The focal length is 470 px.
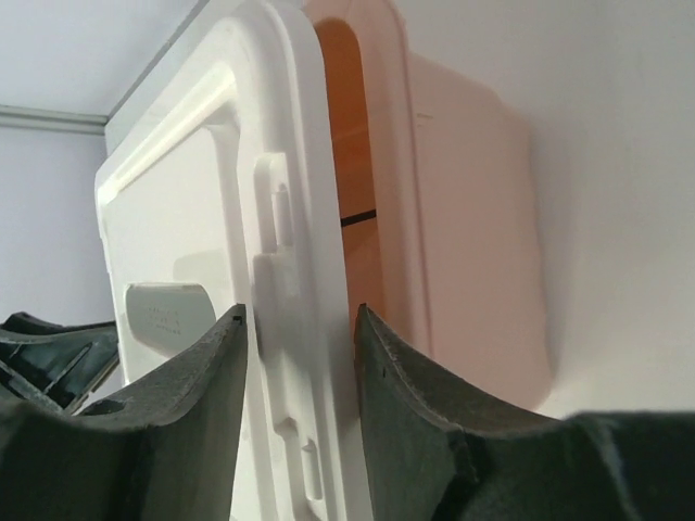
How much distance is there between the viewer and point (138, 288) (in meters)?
0.26

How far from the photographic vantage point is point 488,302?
21.4 cm

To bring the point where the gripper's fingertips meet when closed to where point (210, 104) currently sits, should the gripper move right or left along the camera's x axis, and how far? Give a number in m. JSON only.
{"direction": "left", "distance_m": 0.033}

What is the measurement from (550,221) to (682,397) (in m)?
0.10

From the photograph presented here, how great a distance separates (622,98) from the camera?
0.23 meters

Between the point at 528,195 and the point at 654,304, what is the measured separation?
78 mm

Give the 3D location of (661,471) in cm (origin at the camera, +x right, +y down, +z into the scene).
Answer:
(2.1, 1.4, 3.4)

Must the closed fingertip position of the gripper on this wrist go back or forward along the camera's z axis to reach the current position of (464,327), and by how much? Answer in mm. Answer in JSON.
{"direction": "forward", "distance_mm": 47}

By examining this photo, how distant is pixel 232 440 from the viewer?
4.16 inches

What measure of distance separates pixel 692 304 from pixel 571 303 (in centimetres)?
5.1

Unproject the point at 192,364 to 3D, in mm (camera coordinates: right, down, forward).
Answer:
(-32, 21, 93)

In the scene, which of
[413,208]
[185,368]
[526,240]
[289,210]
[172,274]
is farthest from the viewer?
[526,240]

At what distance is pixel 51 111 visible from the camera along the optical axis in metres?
0.79

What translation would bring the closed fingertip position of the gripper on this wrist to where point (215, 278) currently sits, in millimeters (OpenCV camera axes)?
(-34, -10, 22)

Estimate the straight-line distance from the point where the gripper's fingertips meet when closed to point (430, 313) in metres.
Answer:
0.04

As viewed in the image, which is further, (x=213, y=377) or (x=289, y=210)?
(x=289, y=210)

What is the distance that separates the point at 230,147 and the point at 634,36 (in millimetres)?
199

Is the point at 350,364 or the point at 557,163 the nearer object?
the point at 350,364

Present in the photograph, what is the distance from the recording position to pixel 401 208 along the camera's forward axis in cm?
15.4

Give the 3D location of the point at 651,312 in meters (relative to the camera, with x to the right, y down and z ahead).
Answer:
(0.142, 0.024, 0.232)

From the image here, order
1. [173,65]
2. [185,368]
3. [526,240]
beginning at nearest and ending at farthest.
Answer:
1. [185,368]
2. [526,240]
3. [173,65]

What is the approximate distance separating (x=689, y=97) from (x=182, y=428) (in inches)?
9.74

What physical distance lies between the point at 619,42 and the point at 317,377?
0.22 m

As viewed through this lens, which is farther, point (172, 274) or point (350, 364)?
point (172, 274)

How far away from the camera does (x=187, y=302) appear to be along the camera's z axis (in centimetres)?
20.1

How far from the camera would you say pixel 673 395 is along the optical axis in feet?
0.75

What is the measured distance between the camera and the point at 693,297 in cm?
22.0
